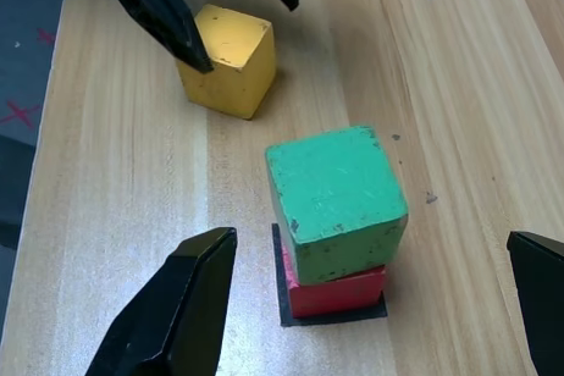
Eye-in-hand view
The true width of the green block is 1.8 inches.
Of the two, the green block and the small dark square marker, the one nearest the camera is the green block.
